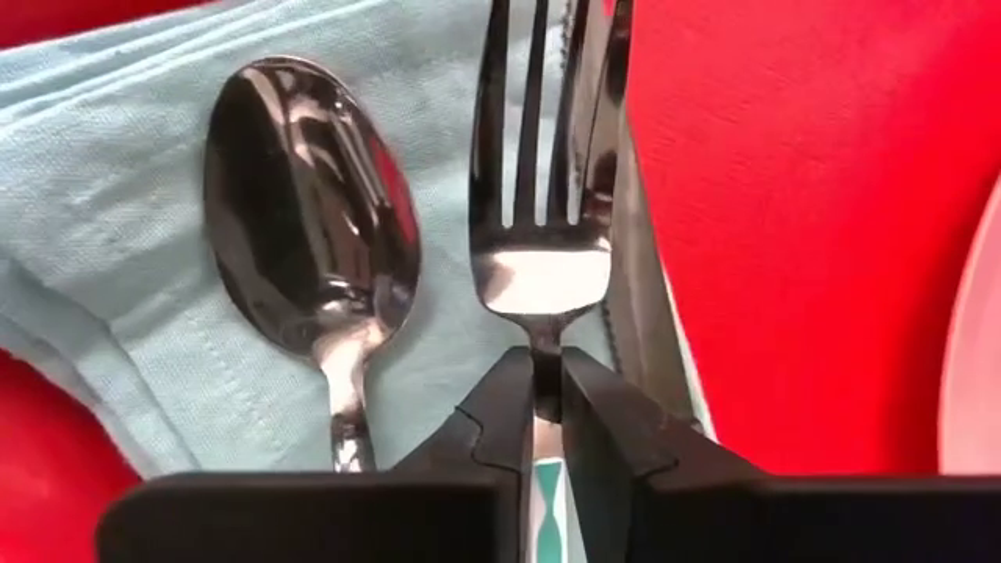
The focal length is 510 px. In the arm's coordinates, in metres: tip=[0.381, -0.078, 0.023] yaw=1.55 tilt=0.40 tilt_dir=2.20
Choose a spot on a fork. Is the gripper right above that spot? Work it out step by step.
Fork: pixel (543, 279)
Spot straight below the gripper: (525, 357)
Error right in the image ≈ -0.003 m
Error up in the image ≈ 0.021 m
Image right, in the arm's axes = (cos(yaw), sin(yaw)) = (cos(1.55), sin(1.55)) = (0.021, 1.000)
Image up, in the arm's axes = (-sin(yaw), cos(yaw)) = (-1.000, 0.021)
Move = error right · image right + error up · image up = -0.003 · (0.021, 1.000) + 0.021 · (-1.000, 0.021) = (-0.021, -0.003) m
New position = tip + move = (0.381, -0.078) + (-0.021, -0.003) = (0.360, -0.081) m
Length of the move = √((-0.021)² + (-0.003)²) = 0.021 m
Lined up (within 0.02 m)? 0.021 ≥ 0.02, so no
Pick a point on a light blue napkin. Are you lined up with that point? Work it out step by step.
Light blue napkin: pixel (127, 235)
Spot straight below the gripper: (525, 357)
Error right in the image ≈ -0.081 m
Error up in the image ≈ 0.030 m
Image right, in the arm's axes = (cos(yaw), sin(yaw)) = (cos(1.55), sin(1.55)) = (0.021, 1.000)
Image up, in the arm's axes = (-sin(yaw), cos(yaw)) = (-1.000, 0.021)
Move = error right · image right + error up · image up = -0.081 · (0.021, 1.000) + 0.030 · (-1.000, 0.021) = (-0.032, -0.080) m
New position = tip + move = (0.381, -0.078) + (-0.032, -0.080) = (0.349, -0.158) m
Length of the move = √((-0.032)² + (-0.080)²) = 0.086 m
Lined up (within 0.02 m)? 0.086 ≥ 0.02, so no
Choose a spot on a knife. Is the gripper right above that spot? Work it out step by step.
Knife: pixel (629, 319)
Spot straight below the gripper: (525, 357)
Error right in the image ≈ 0.025 m
Error up in the image ≈ 0.009 m
Image right, in the arm's axes = (cos(yaw), sin(yaw)) = (cos(1.55), sin(1.55)) = (0.021, 1.000)
Image up, in the arm's axes = (-sin(yaw), cos(yaw)) = (-1.000, 0.021)
Move = error right · image right + error up · image up = 0.025 · (0.021, 1.000) + 0.009 · (-1.000, 0.021) = (-0.008, 0.025) m
New position = tip + move = (0.381, -0.078) + (-0.008, 0.025) = (0.373, -0.053) m
Length of the move = √((-0.008)² + 0.025²) = 0.026 m
Lined up (within 0.02 m)? 0.026 ≥ 0.02, so no
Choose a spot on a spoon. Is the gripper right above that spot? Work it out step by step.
Spoon: pixel (313, 204)
Spot straight below the gripper: (525, 357)
Error right in the image ≈ -0.047 m
Error up in the image ≈ 0.036 m
Image right, in the arm's axes = (cos(yaw), sin(yaw)) = (cos(1.55), sin(1.55)) = (0.021, 1.000)
Image up, in the arm's axes = (-sin(yaw), cos(yaw)) = (-1.000, 0.021)
Move = error right · image right + error up · image up = -0.047 · (0.021, 1.000) + 0.036 · (-1.000, 0.021) = (-0.037, -0.046) m
New position = tip + move = (0.381, -0.078) + (-0.037, -0.046) = (0.344, -0.124) m
Length of the move = √((-0.037)² + (-0.046)²) = 0.059 m
Lined up (within 0.02 m)? 0.059 ≥ 0.02, so no
